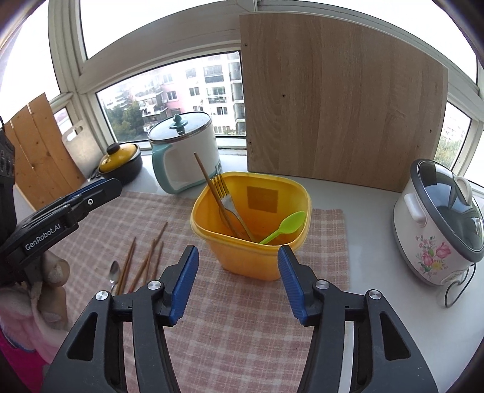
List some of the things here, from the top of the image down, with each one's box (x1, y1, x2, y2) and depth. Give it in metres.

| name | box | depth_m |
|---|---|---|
| white electric pot | [148, 112, 221, 194] | 0.370 |
| black pot with yellow lid | [98, 143, 142, 185] | 0.476 |
| yellow plastic container | [190, 172, 311, 281] | 0.296 |
| fork | [211, 174, 256, 242] | 0.283 |
| checkered placemat | [51, 192, 349, 393] | 0.235 |
| green spoon | [259, 211, 306, 245] | 0.221 |
| wooden chopstick | [128, 222, 168, 293] | 0.330 |
| wooden chopstick | [115, 236, 136, 295] | 0.291 |
| metal spoon | [108, 260, 120, 292] | 0.310 |

